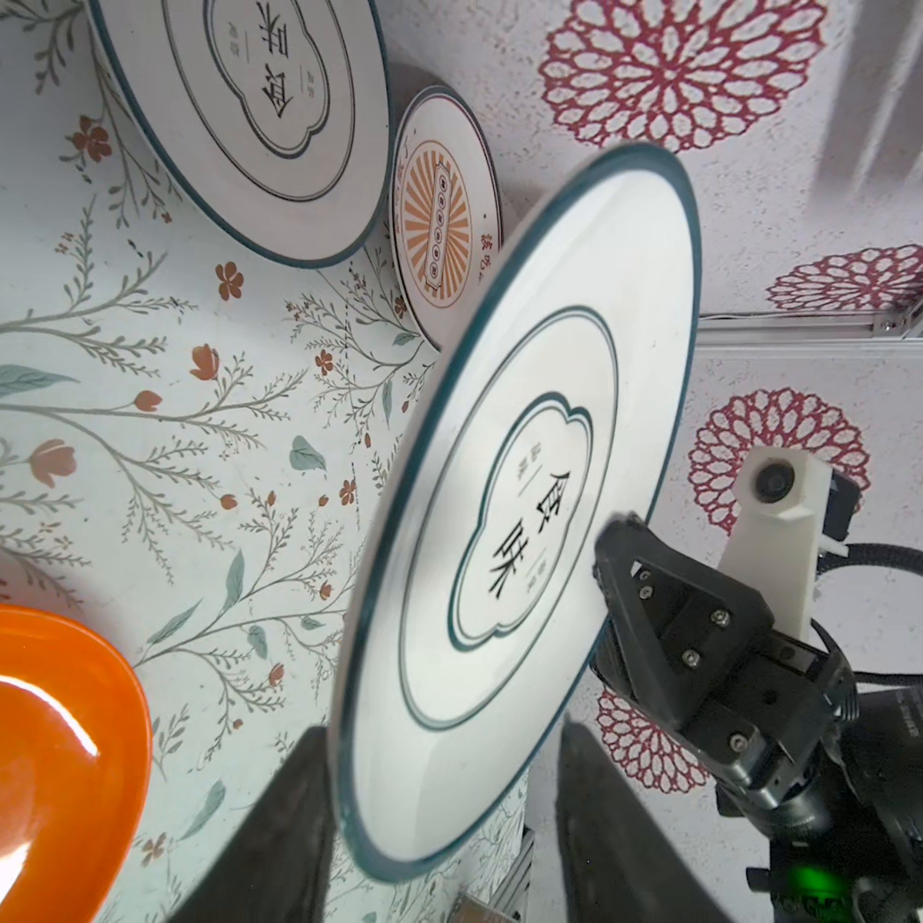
In the image, should the ringed white plate at (534, 453) move up or down to reach the lettered plate at (441, 194)? Answer: up
Is moving left what the ringed white plate at (534, 453) must do to come in line with the stationary gripper? Answer: yes
Against the lettered plate at (441, 194), is the ringed white plate at (534, 453) farther from or nearer to the camera? Reply farther or closer. Answer: closer
